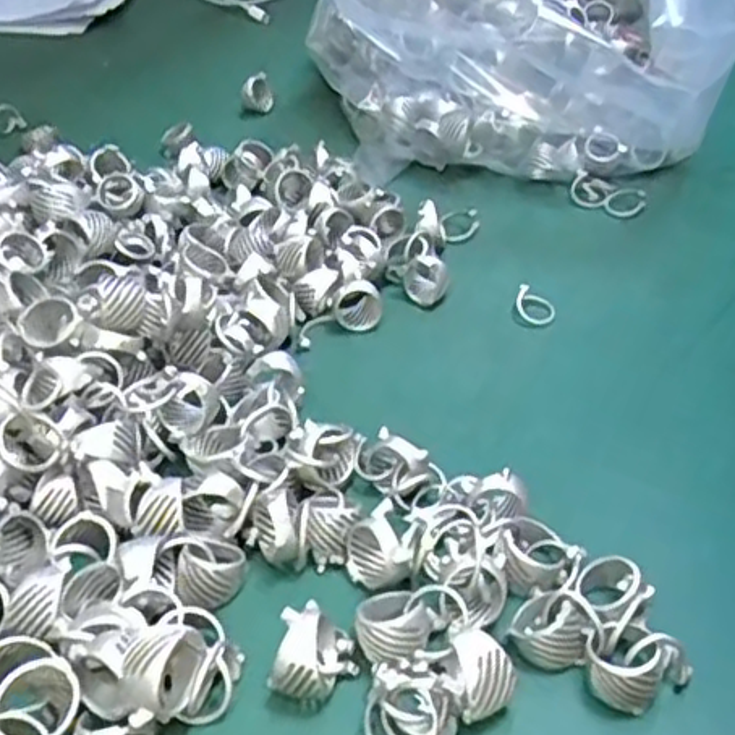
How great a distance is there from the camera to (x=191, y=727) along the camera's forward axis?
28.8cm

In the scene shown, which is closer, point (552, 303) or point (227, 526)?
point (227, 526)

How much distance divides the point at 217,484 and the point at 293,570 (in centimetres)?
4.0

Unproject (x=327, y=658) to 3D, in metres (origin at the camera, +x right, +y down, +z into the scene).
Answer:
(-0.012, 0.090, 0.296)

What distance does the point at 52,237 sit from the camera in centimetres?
43.8

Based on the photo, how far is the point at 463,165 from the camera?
0.538 m

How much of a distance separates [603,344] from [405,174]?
0.185 metres

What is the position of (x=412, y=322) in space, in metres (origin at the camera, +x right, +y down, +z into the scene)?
(0.022, -0.022, 0.436)

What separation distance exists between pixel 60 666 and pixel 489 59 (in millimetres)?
369

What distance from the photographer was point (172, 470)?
1.170 feet

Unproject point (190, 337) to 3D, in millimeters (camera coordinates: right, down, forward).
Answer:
(-75, -14, 394)

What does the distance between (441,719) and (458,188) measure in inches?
13.25

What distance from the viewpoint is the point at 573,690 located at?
0.288 metres

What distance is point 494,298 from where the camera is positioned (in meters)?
0.444

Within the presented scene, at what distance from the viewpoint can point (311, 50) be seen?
0.601 metres

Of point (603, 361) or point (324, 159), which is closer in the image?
point (603, 361)

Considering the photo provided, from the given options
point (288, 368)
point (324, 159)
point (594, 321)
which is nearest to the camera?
point (288, 368)

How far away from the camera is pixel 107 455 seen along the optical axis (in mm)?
339

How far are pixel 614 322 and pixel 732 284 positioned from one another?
73mm

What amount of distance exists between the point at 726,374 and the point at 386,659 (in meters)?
0.206

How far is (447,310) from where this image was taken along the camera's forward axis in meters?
0.440

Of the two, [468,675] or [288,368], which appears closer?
[468,675]

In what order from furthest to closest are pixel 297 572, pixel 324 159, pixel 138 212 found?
pixel 324 159 → pixel 138 212 → pixel 297 572
